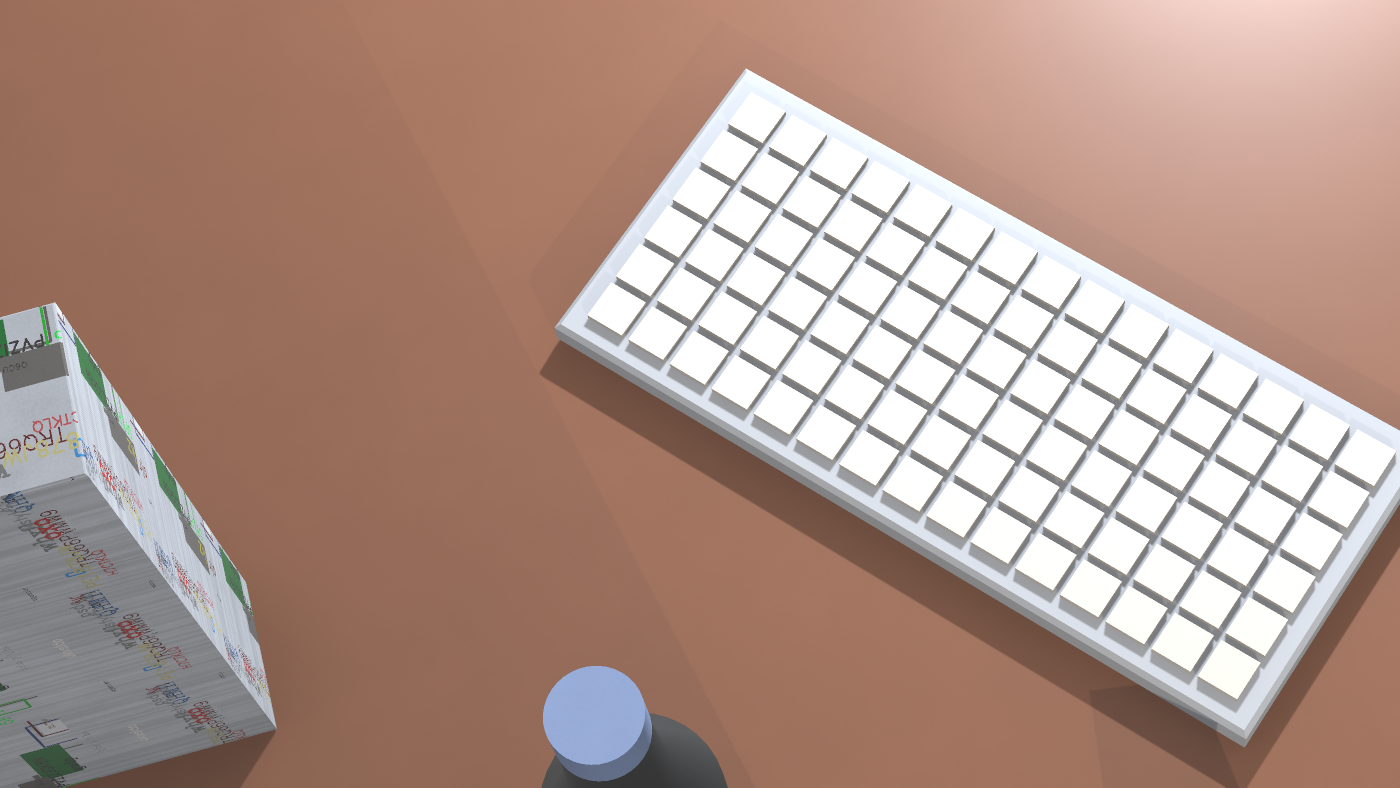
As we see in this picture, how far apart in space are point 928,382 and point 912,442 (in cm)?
2.4

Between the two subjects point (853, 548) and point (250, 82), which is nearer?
point (853, 548)

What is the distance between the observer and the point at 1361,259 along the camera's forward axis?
124.1cm

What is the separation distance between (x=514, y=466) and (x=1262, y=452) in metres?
0.28

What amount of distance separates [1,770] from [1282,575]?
0.46 m

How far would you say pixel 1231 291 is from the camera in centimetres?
124.1

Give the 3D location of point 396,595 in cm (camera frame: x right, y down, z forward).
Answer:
(-11.3, 7.5, 122.8)

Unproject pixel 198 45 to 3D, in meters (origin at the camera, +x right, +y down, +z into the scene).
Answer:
(-0.202, -0.140, 1.330)

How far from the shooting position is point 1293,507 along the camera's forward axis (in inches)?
46.75

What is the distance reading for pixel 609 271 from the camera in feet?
4.12

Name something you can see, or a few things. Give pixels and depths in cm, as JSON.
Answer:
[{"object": "keyboard", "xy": [995, 402], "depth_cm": 121.7}]

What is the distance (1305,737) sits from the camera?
1.17m

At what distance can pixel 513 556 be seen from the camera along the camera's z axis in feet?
4.03

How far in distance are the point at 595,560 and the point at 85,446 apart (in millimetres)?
282

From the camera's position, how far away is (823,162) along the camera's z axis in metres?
1.26

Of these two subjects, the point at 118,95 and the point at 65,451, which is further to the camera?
the point at 118,95

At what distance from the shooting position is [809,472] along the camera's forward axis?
1215 millimetres

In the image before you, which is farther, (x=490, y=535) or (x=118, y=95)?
(x=118, y=95)
